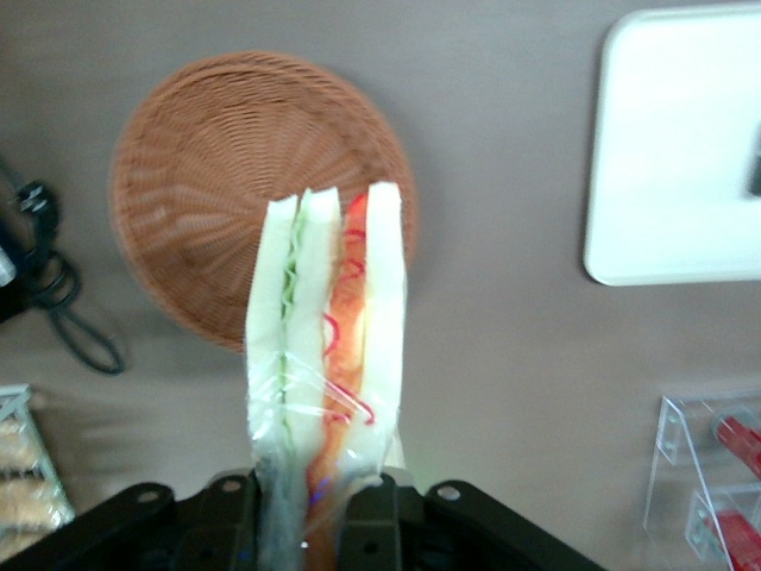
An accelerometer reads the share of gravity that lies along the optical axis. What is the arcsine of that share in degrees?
~70°.
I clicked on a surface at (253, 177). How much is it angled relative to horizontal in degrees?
~4°.
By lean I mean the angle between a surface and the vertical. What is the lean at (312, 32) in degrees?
~90°.
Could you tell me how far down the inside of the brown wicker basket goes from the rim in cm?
~5 centimeters.
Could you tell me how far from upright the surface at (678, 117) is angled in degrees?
~90°.
